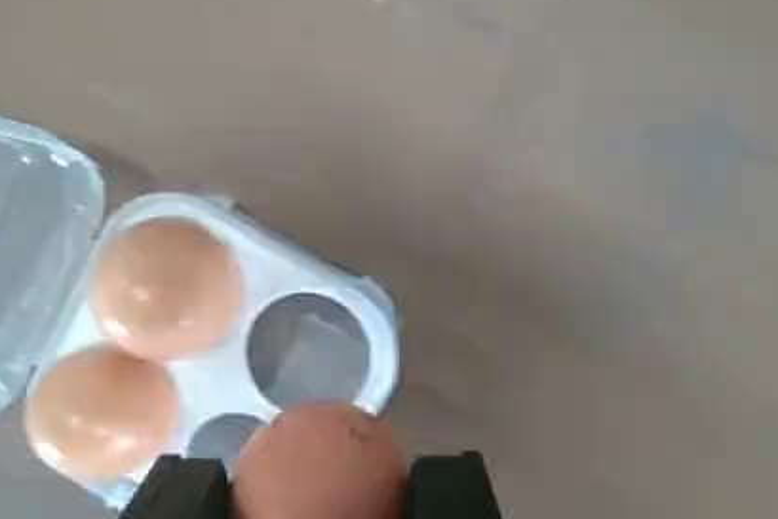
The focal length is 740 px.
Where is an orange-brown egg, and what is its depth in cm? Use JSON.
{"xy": [168, 278], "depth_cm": 20.9}
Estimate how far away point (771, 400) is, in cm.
24.9
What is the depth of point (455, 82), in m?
0.24
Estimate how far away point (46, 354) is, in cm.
23.8
